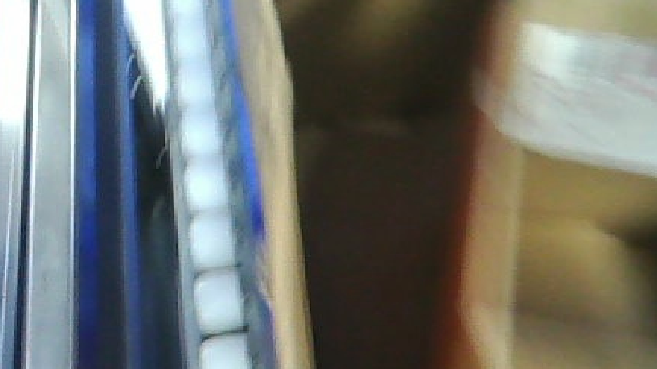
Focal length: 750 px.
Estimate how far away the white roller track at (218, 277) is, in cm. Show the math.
Real span ≈ 2.5 cm
Opposite edges: (192, 280), (244, 275)
Span in the image = sqrt((244 - 192)^2 + (280 - 275)^2) = 52 px
Depth = focal length * real span / span in the image = 750 * 2.5 / 52 = 36.1 cm
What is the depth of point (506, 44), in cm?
22.9
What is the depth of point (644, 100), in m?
0.227
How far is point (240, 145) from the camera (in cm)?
40.7
